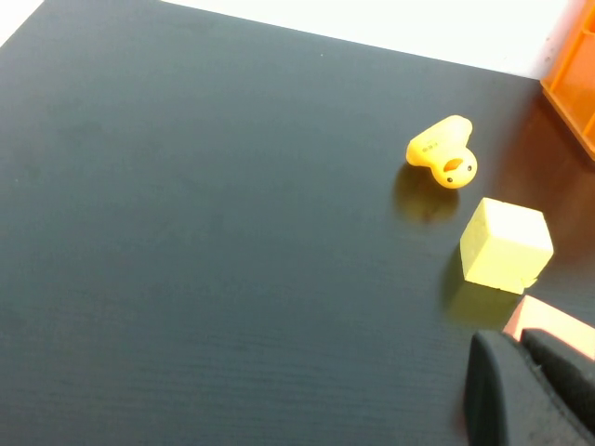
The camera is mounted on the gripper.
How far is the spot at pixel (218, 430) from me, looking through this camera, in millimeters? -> 230 millimeters
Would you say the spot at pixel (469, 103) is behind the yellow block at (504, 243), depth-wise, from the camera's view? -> yes
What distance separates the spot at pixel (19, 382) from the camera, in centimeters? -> 22.8 centimeters
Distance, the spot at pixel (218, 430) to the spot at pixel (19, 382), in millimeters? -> 82 millimeters
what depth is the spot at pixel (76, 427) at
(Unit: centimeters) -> 21.9 centimeters
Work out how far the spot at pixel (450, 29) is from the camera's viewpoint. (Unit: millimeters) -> 576 millimeters
